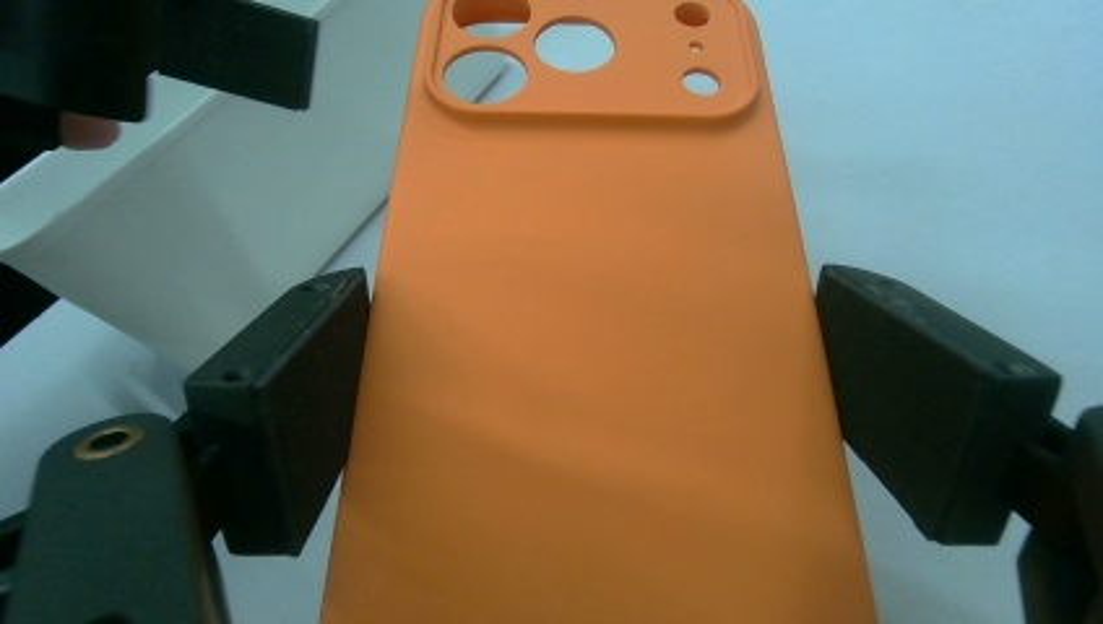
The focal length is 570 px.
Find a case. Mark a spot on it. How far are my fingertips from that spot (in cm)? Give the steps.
Where the fingertips would meet: pixel (595, 344), depth: about 11.2 cm
Case: pixel (591, 339), depth: about 8.2 cm
Ahead = object depth - fingertip depth = 8.2 - 11.2 = -3.0 cm
Right of the fingertips: about -0.3 cm
Down from the fingertips: about -0.3 cm
Distance = sqrt(ahead^2 + right^2 + down^2) = sqrt((-3.0)^2 + (-0.3)^2 + (-0.3)^2) = 3.0 cm
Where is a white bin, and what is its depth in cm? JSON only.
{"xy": [196, 206], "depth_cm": 23.1}
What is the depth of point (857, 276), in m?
0.084
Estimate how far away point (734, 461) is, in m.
0.075
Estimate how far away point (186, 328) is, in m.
0.243
